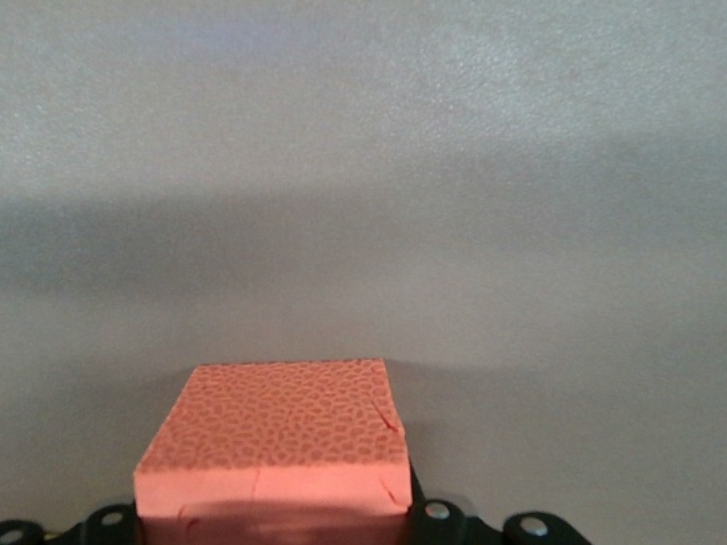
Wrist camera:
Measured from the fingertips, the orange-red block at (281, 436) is 4.9 cm away.
